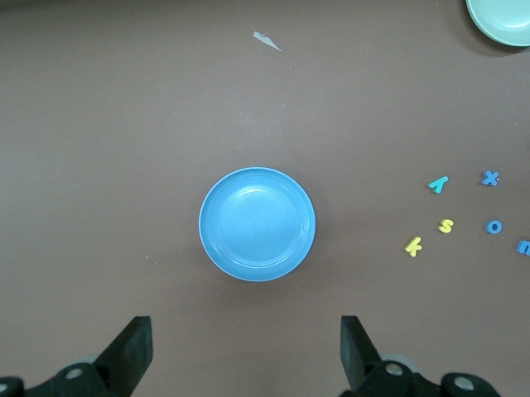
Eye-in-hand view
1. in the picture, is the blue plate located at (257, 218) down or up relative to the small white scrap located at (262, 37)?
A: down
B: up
A
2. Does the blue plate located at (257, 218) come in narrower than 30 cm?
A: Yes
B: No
A
